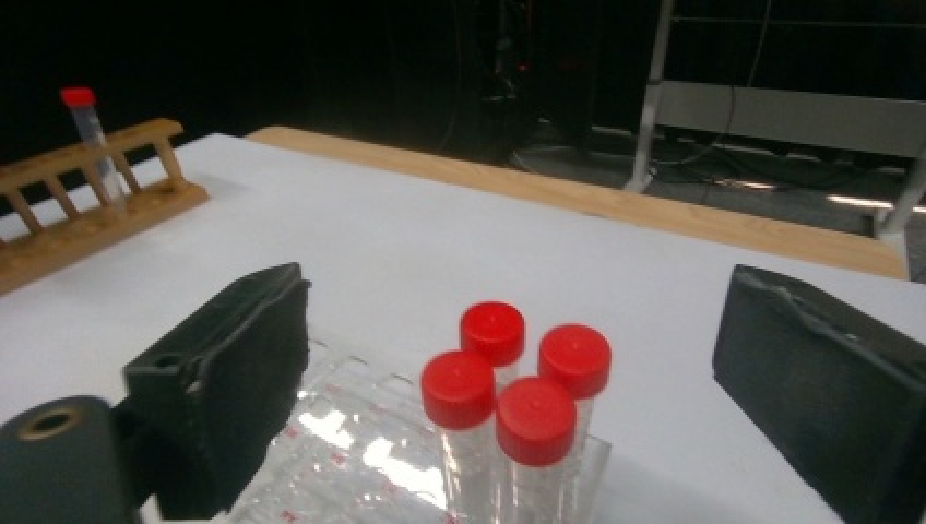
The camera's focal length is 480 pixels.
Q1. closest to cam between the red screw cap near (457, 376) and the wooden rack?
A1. red screw cap

